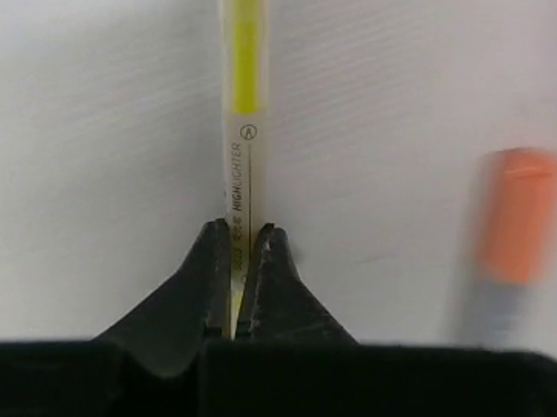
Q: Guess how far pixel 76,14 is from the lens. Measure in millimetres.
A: 174 mm
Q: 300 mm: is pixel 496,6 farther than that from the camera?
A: No
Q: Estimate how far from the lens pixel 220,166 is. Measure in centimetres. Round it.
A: 20 cm
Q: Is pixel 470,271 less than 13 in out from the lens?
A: Yes
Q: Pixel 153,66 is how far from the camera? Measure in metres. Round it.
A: 0.18 m
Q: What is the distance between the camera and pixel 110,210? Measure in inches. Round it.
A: 8 in
